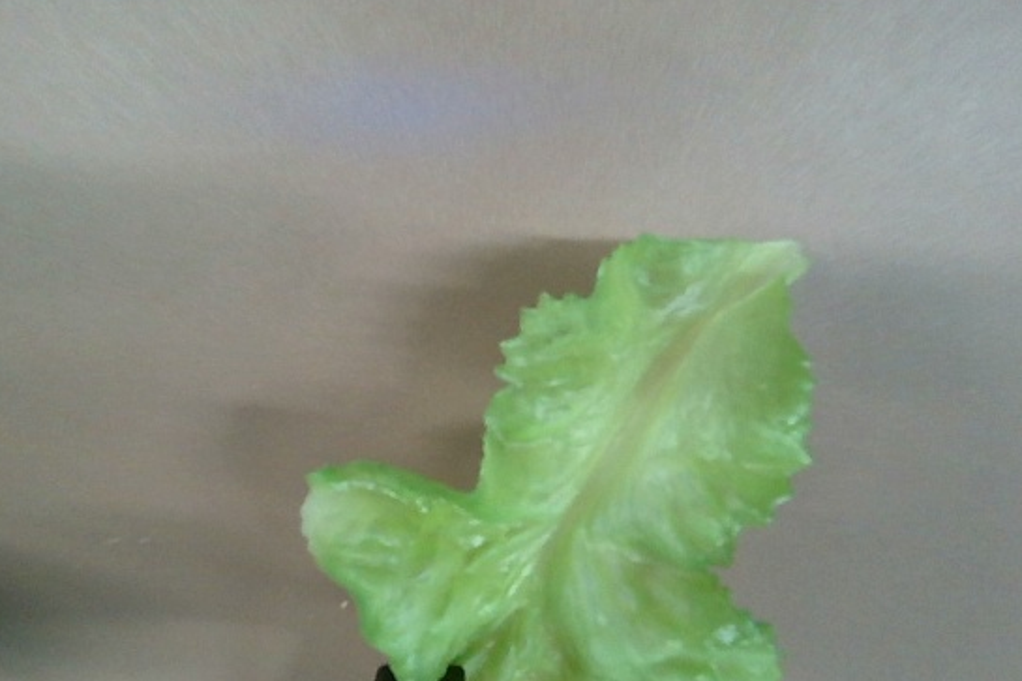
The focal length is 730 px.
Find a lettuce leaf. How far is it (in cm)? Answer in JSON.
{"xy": [647, 417], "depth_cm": 14.6}
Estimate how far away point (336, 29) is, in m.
0.155
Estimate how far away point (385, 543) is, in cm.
14.7
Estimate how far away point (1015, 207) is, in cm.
17.2
